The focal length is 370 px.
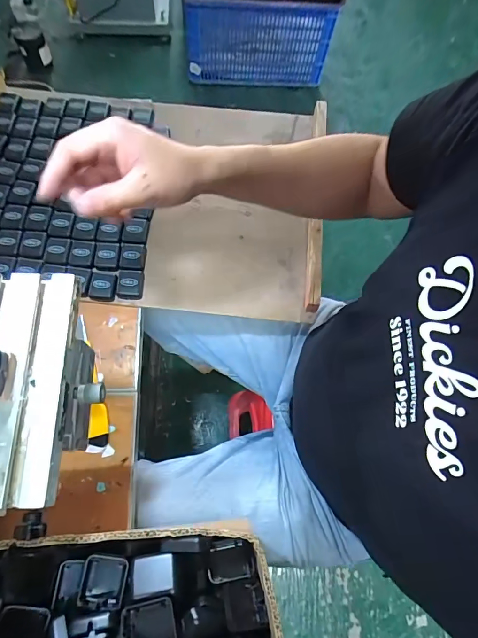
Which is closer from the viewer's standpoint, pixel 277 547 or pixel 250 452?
pixel 277 547

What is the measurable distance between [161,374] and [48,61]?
140.3 cm

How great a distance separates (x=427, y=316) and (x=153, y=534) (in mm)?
302

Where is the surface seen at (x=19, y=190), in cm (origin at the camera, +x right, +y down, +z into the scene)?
(-35.0, -20.4, 59.5)

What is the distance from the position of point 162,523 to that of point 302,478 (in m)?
0.203

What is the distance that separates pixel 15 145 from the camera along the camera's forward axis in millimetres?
622

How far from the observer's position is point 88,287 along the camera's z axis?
55.8 centimetres

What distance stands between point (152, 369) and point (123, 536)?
0.805 m

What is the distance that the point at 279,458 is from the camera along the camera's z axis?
21.73 inches

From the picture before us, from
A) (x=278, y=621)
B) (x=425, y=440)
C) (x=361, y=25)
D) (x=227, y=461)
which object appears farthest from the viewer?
(x=361, y=25)

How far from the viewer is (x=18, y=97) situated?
654 millimetres

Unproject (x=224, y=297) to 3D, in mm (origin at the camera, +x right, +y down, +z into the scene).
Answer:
(-23, -33, 570)

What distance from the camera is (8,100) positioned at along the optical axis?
65.3 cm

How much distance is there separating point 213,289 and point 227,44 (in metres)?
1.525

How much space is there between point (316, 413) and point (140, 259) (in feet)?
1.121

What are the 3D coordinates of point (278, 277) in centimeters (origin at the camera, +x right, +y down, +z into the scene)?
(6.2, -6.4, 59.4)

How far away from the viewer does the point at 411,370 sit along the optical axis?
0.269m

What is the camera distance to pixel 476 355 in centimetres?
22.0

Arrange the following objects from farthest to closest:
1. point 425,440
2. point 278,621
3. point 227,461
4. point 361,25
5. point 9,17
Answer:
point 361,25 → point 9,17 → point 227,461 → point 278,621 → point 425,440

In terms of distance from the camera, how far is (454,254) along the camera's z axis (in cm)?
25.3

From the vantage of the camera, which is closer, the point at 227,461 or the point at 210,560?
the point at 210,560

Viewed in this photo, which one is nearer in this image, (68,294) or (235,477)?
(68,294)

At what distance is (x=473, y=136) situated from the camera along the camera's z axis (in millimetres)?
282
